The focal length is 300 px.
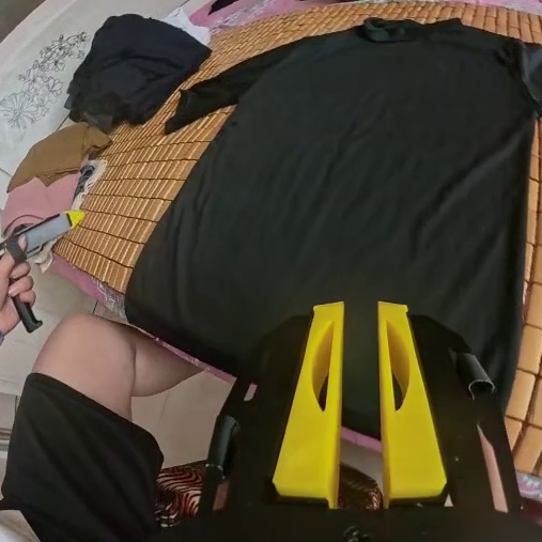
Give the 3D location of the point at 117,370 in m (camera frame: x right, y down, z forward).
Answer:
(-0.241, 0.139, 0.422)

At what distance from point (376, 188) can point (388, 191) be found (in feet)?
0.045

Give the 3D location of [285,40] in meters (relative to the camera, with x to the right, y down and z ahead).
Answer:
(-0.004, -0.521, 0.581)

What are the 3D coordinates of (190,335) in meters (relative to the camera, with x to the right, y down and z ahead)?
(-0.095, 0.071, 0.345)

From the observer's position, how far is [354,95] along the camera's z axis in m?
0.379

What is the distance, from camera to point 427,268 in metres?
0.236

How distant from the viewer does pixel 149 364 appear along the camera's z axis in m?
0.520

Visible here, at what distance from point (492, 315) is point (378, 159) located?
209 millimetres

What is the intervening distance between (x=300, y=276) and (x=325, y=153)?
0.162m

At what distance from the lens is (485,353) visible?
0.186 metres

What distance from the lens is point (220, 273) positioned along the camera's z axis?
0.345 m

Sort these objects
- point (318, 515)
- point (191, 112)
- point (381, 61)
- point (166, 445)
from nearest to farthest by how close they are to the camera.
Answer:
point (318, 515)
point (381, 61)
point (191, 112)
point (166, 445)

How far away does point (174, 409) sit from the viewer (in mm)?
974

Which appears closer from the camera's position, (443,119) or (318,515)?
(318,515)

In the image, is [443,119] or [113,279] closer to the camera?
[443,119]

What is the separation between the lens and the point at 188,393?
969 mm

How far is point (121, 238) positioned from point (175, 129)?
24.3cm

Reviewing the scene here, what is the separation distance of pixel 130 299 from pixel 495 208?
461mm

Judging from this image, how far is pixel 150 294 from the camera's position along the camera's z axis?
0.396 meters

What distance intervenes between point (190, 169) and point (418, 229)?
366 millimetres

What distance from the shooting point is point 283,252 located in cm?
31.4

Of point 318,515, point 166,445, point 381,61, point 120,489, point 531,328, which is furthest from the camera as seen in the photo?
point 166,445
